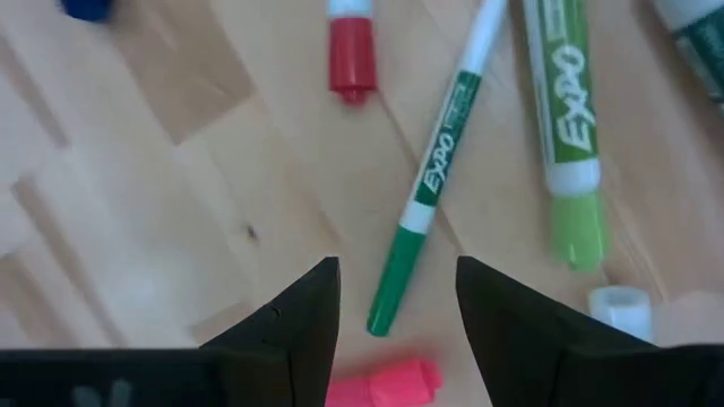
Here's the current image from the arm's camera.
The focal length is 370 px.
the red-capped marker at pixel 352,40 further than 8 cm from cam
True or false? True
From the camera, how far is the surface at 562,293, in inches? 6
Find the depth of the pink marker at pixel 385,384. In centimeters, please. 15
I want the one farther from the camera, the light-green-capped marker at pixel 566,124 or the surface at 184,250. surface at 184,250
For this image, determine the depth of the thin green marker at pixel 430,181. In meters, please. 0.13
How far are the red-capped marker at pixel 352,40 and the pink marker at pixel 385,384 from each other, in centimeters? 13
